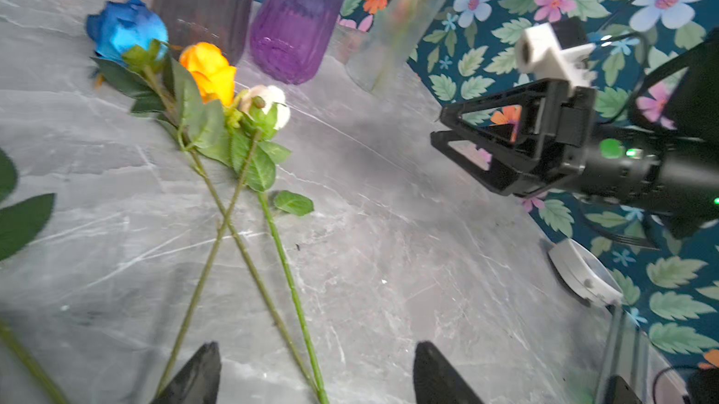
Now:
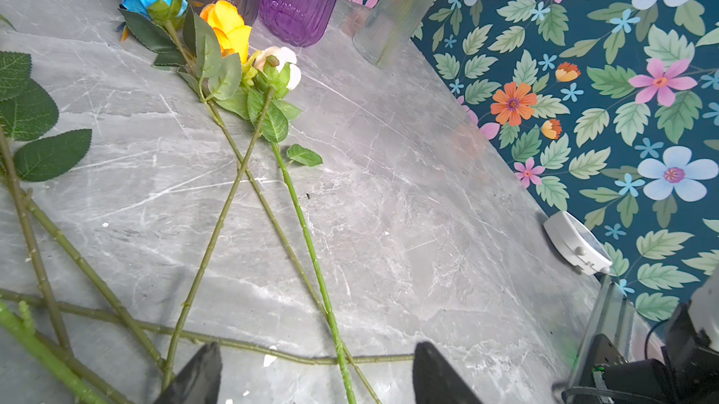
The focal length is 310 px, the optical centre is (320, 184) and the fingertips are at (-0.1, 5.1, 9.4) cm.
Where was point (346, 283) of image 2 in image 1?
[340, 348]
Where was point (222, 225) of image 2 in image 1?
[201, 293]
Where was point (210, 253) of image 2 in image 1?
[186, 329]
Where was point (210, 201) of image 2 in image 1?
[188, 265]
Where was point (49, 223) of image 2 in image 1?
out of view
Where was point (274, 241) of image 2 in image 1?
[259, 306]
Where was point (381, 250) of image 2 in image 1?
[378, 302]
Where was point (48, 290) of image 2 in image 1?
out of view
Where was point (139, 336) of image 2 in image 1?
out of view
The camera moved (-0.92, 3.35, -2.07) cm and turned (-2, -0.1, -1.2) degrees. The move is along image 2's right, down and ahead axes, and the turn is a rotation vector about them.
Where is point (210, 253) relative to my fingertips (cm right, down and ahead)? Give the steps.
Match in image 1: (186, 329)
Lens distortion: small
With the camera's turn undone = (186, 329) rotated by (2, 0.1, 1.2) degrees = (186, 313)
Parallax in y = 313 - 253 = 60 px
Pixels from centre = 313 - 184 = 129 px
Depth = (focal length · move down - pixels from centre · move ahead) / parallax = (310 · 3.35 - 129 · (-2.07)) / 60 = (1038.5 - (-267.03)) / 60 = 1305.53 / 60 = 21.8 cm
Right of the camera ≈ -7.7 cm
Down from the camera ≈ 4.5 cm
Offset = (right, down, depth) - fingertips = (-7.7, 4.5, 21.8) - (-0.1, 5.1, 9.4) = (-7.6, -0.6, 12.4) cm
If I closed now, would that point be between the fingertips? no
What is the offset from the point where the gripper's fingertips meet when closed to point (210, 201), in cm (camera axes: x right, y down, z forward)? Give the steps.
Match in image 1: (188, 265)
Lens distortion: small, but non-square pixels can throw off triangulation
Estimated depth ≈ 25.2 cm
Right of the camera = (x - centre x) · depth / focal length = (210 - 320) · 25.2 / 310 = -8.9 cm
Down from the camera = (y - centre y) · depth / focal length = (201 - 184) · 25.2 / 310 = 1.4 cm
Offset = (right, down, depth) - fingertips = (-8.9, 1.4, 25.2) - (-0.1, 5.1, 9.4) = (-8.8, -3.7, 15.8) cm
If I closed now, would that point be between the fingertips? no
